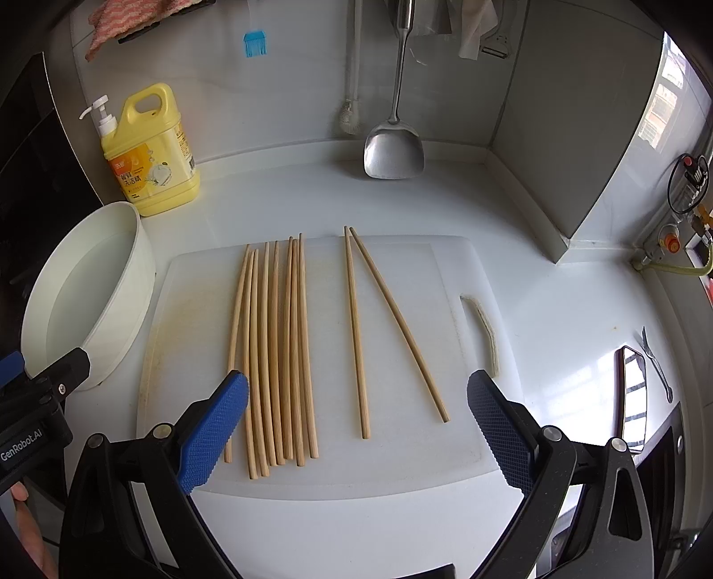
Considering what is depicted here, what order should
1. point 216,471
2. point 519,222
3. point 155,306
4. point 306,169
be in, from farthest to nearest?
point 306,169
point 519,222
point 155,306
point 216,471

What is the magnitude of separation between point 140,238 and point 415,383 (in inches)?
13.41

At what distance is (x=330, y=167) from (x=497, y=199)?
0.956 ft

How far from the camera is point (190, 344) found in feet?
0.795

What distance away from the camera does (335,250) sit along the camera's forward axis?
30.6 cm

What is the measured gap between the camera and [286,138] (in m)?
0.394

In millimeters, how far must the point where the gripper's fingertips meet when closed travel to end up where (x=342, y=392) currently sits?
106

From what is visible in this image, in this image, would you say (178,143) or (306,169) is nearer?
(178,143)

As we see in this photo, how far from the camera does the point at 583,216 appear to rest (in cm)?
27.3

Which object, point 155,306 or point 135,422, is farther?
point 155,306

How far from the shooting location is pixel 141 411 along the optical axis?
20.1 cm

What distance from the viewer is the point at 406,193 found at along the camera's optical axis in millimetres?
388

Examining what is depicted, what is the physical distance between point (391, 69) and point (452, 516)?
0.558 meters

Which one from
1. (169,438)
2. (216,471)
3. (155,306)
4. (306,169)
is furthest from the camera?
(306,169)

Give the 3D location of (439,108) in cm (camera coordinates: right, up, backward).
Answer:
(14.2, 34.0, -37.3)

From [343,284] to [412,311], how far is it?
0.248 feet

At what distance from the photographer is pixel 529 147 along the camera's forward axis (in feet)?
1.109

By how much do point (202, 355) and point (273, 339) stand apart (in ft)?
0.255

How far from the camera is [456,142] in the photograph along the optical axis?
0.429 meters

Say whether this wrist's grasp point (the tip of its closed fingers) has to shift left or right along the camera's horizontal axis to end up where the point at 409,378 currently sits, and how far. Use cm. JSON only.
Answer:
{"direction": "right", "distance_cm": 4.5}

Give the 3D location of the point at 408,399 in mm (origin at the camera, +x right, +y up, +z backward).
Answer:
(43, -82, -225)

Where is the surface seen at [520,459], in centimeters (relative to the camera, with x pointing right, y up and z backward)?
(4.9, -4.7, -6.2)

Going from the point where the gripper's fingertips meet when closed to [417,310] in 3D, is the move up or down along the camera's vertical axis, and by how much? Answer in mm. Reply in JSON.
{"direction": "up", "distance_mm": 30}

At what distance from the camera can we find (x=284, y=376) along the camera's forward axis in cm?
22.6

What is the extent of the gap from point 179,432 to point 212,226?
350 millimetres

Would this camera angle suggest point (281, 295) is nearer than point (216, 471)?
No

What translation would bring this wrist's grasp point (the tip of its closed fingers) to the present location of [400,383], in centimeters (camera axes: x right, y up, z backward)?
(3.6, -3.3, -10.3)
